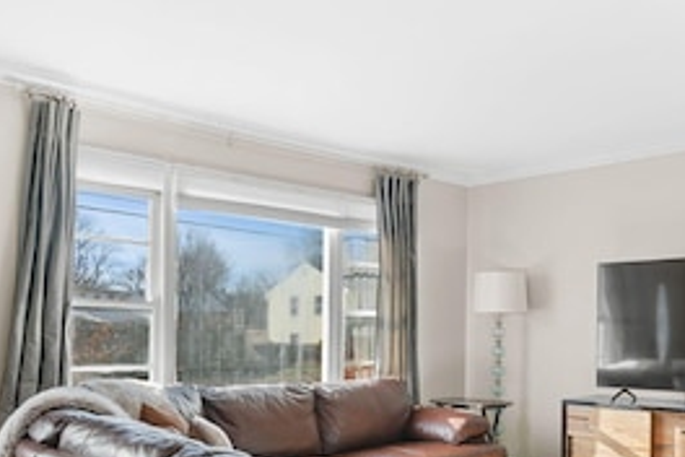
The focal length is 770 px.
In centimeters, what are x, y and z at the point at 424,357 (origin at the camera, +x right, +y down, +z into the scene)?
(65, 103, 598)

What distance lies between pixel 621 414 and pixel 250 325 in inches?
97.1

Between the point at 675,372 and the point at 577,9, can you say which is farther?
the point at 675,372

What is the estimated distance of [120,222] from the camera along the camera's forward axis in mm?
4493

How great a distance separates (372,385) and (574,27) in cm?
252

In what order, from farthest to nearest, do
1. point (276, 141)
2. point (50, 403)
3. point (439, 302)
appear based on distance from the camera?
point (439, 302)
point (276, 141)
point (50, 403)

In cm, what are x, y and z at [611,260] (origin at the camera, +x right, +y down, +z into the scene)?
(191, 26, 549)

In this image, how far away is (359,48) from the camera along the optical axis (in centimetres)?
368

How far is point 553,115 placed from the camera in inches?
187

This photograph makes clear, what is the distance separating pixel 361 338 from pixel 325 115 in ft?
5.94

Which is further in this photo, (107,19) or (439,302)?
(439,302)

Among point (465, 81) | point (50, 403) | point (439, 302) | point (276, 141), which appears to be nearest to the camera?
point (50, 403)

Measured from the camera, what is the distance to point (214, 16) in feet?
10.9

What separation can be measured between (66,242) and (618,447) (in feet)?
11.5

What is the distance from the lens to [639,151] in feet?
17.8

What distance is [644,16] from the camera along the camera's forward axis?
10.8 feet

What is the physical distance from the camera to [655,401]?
5.03 meters

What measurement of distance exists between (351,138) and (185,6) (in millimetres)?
2193

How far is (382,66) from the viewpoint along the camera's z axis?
12.9 ft

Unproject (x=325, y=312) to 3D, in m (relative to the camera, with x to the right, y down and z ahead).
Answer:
(-0.12, 0.63, 5.55)

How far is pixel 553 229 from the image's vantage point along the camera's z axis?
587 cm

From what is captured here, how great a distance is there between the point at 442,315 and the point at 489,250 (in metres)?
0.65

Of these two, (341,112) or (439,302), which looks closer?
(341,112)
